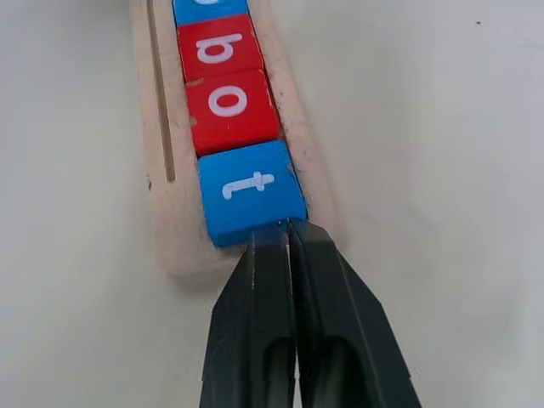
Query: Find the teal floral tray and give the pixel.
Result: no teal floral tray in view
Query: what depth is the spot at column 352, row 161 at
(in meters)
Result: 0.132
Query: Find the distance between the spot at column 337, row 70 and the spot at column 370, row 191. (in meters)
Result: 0.060
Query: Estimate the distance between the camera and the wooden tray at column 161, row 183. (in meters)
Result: 0.118
